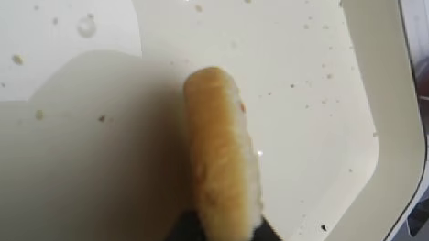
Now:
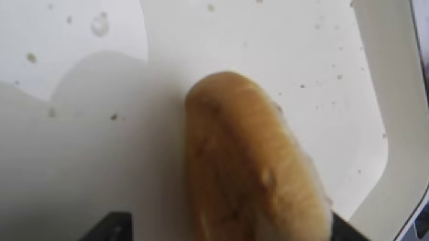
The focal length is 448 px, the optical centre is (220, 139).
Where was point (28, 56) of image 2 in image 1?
[14, 58]
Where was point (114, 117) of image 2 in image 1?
[102, 119]
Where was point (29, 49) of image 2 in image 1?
[14, 50]
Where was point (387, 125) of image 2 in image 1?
[377, 124]
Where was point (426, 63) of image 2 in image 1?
[416, 63]
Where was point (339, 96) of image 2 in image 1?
[329, 96]
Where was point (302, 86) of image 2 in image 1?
[291, 86]
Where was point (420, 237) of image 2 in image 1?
[413, 235]
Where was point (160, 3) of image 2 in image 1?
[148, 3]
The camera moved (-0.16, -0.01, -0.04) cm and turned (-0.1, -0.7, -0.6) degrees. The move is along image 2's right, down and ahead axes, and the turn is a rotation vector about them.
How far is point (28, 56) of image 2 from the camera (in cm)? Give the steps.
Match in image 1: (14, 58)
Lens distortion: small
With the camera's turn undone = (14, 58) rotated by (0.1, 0.7, 0.6) degrees = (21, 56)
Disparity in x = 21 − 28 = -7 px, too small to triangulate
Depth by eye ≈ 12.6 cm
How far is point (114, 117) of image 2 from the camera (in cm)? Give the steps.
Match in image 1: (102, 119)
Lens distortion: small
With the camera's turn undone = (102, 119) rotated by (0.1, 0.7, 0.6) degrees = (108, 117)
Disparity in x = 108 − 114 = -6 px, too small to triangulate
Depth by eye ≈ 14.6 cm
